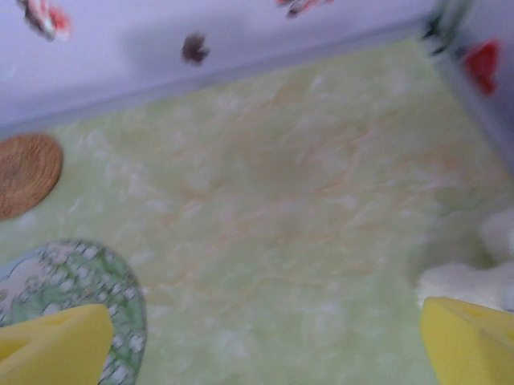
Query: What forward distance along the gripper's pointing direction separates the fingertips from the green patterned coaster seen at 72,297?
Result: Around 14.1 centimetres.
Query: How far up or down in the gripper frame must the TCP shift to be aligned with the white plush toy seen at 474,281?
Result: Down: 6.6 centimetres.
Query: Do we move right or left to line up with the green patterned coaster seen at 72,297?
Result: Left.
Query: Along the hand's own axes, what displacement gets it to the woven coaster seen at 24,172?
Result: Left: 25.7 centimetres, then down: 4.9 centimetres, then forward: 24.5 centimetres.
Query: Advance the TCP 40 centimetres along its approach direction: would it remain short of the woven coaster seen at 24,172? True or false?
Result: False.
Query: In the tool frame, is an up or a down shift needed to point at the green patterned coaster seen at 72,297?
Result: Down.
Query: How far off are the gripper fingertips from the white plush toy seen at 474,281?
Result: Around 18.0 centimetres.
